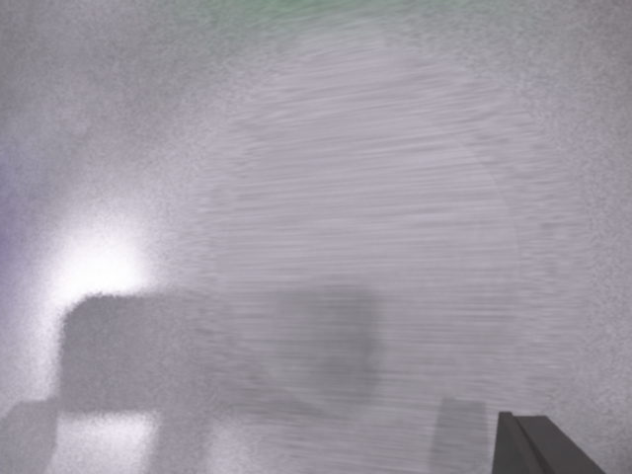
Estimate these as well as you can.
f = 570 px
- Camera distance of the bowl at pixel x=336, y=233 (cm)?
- It's roughly 13.1cm from the lens.
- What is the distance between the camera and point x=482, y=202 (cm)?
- About 11.7cm from the camera.
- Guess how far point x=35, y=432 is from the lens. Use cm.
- The depth is 13.2cm.
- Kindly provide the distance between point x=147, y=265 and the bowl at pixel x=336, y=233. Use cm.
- Just about 5.0cm.
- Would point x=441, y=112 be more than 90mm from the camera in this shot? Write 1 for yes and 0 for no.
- 1
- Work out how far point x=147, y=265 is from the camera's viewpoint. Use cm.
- I'd say 14.6cm.
